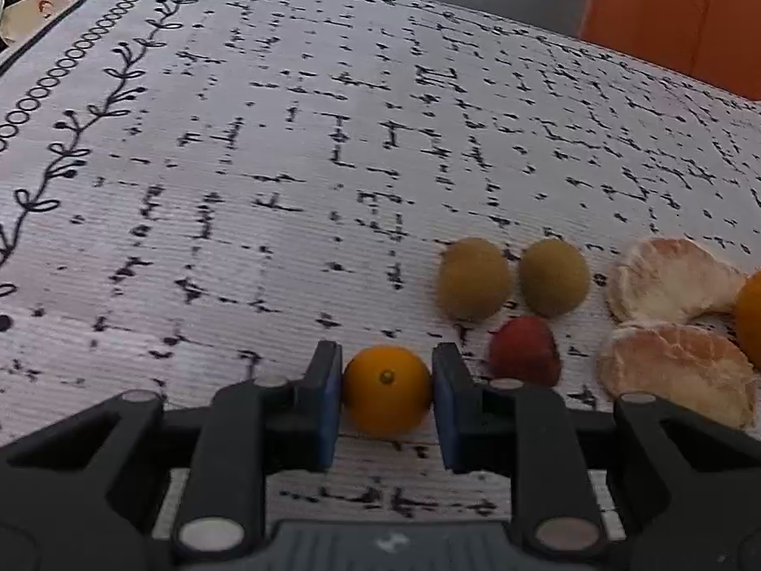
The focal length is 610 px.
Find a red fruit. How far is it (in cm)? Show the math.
Location: (520, 351)
Opposite edges: (490, 343), (559, 354)
Size in pixels = sqrt((559 - 490)^2 + (354 - 343)^2) = 70 px
Physical size: about 2.1 cm
Depth = focal length * physical size / size in pixels = 610 * 2.1 / 70 = 18.3 cm
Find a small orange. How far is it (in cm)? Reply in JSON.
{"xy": [385, 381], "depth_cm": 12.8}
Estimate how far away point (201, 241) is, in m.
0.190
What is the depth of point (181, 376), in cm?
15.2
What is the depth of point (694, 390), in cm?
18.1
